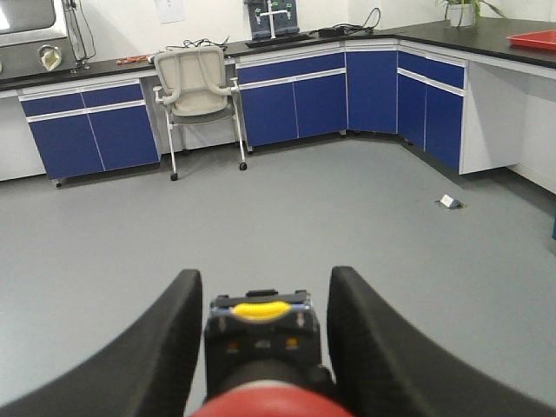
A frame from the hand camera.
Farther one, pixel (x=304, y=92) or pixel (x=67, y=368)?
pixel (x=304, y=92)

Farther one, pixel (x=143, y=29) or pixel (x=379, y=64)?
pixel (x=143, y=29)

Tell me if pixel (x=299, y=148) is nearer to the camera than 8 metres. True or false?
true

